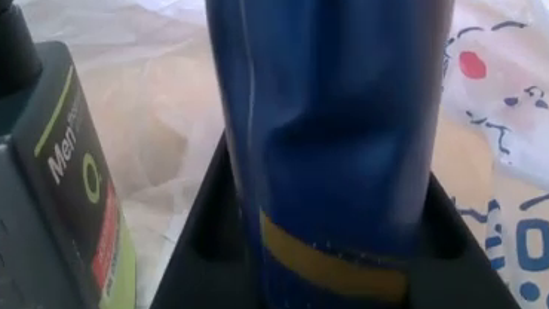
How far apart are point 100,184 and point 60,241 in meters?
0.03

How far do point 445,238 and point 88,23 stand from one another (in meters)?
0.16

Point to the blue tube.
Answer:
[331, 75]

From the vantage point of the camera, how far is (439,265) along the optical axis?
0.08 metres

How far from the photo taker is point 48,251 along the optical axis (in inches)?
4.50

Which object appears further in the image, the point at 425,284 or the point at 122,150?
the point at 122,150

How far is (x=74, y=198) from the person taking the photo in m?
0.12

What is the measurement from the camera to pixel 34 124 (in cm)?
11.1

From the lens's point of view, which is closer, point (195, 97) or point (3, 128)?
point (3, 128)

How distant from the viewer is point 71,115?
0.414 ft

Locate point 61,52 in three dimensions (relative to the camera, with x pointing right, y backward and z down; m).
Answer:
(-0.061, -0.136, -0.029)

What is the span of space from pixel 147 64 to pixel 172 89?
1.6cm

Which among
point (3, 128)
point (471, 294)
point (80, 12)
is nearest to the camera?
point (471, 294)

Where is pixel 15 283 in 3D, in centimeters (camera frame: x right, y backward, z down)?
(-6.2, -11.7, 3.1)

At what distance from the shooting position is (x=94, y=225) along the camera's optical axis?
136mm

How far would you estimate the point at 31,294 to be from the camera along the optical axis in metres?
0.12

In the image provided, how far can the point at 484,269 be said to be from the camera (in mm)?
76
